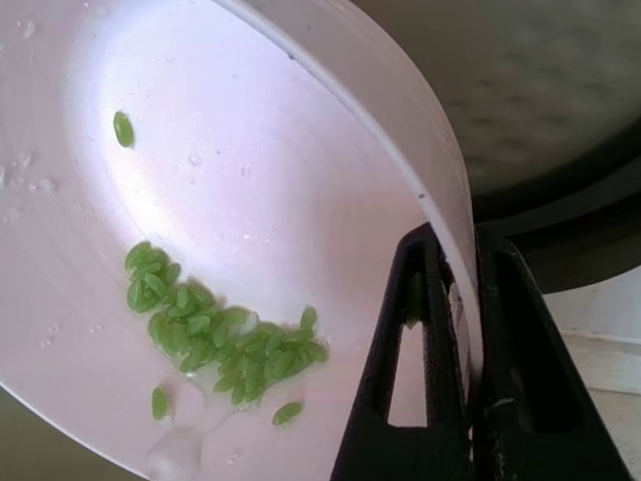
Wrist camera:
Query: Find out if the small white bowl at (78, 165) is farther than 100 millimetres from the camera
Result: yep
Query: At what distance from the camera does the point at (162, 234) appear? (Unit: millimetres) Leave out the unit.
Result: 187
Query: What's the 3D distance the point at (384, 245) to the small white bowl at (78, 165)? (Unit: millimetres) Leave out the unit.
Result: 87
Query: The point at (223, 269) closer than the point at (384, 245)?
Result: nope
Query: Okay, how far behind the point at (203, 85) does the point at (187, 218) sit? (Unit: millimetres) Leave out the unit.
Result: 26
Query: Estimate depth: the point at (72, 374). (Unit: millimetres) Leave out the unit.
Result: 178
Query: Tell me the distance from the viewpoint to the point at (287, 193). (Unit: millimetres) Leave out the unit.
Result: 164
